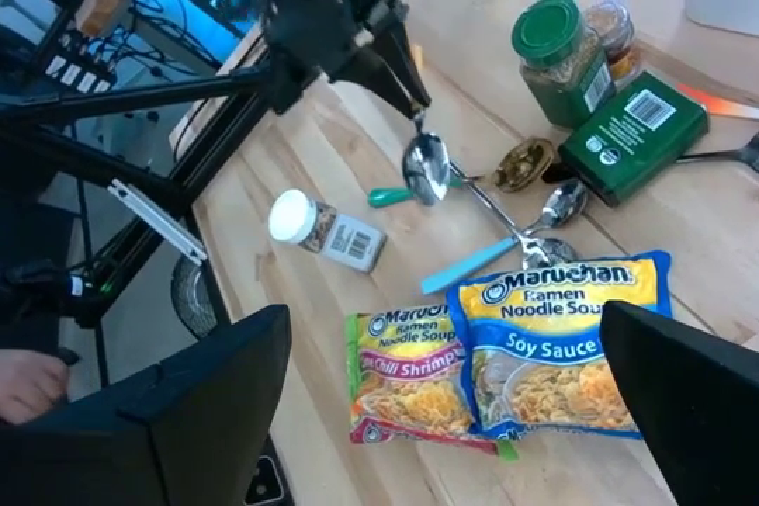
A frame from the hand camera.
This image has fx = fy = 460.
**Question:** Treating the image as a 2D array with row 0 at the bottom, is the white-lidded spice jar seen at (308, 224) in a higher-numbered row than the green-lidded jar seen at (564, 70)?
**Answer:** no

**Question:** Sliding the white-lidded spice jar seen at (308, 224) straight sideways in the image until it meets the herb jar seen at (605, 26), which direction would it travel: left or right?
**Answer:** right

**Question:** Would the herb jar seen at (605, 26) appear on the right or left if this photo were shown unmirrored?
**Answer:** right

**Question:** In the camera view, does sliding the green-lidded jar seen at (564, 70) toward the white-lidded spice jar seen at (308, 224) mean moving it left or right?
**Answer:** left

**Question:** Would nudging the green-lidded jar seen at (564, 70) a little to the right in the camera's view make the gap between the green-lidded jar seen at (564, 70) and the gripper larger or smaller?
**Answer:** larger

